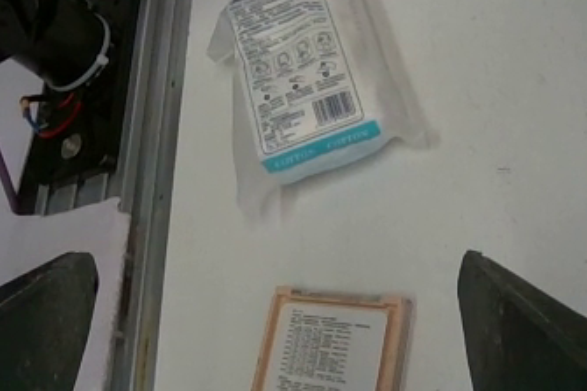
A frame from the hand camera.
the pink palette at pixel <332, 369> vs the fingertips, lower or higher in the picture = lower
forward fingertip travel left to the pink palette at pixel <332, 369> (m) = 0.05
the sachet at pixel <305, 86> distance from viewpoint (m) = 0.35
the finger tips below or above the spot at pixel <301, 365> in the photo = above
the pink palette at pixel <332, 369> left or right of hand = right
